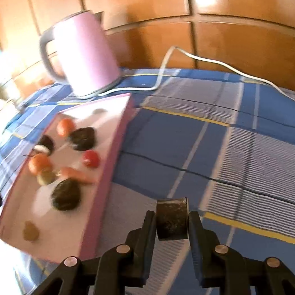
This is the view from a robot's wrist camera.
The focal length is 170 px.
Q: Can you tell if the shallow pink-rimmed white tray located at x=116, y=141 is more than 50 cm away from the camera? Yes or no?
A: no
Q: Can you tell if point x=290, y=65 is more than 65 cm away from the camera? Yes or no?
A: no
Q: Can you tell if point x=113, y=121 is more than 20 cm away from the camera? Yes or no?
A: yes
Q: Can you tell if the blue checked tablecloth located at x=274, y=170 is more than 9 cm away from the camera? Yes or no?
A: yes
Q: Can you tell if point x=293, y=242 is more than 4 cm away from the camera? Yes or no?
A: yes
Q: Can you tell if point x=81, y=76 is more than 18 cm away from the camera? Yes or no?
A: yes
